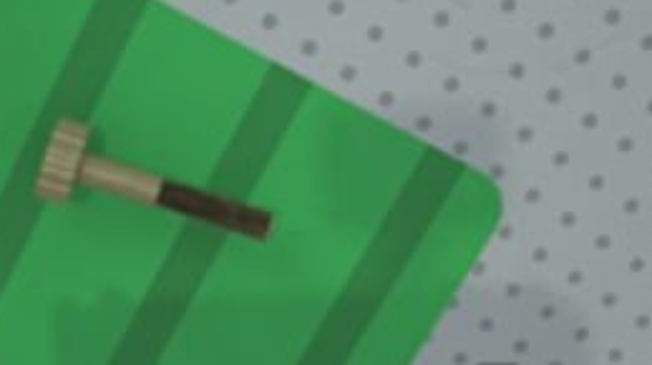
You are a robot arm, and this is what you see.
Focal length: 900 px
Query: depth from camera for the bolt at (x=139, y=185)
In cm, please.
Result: 25.0 centimeters
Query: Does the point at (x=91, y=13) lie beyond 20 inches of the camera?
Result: no
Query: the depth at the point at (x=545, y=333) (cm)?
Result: 29.9 centimeters
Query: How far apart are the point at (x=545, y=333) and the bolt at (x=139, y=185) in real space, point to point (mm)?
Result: 139 millimeters
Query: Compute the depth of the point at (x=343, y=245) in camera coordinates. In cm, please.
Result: 28.1 centimeters
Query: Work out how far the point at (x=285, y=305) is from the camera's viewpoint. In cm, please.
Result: 28.3 centimeters
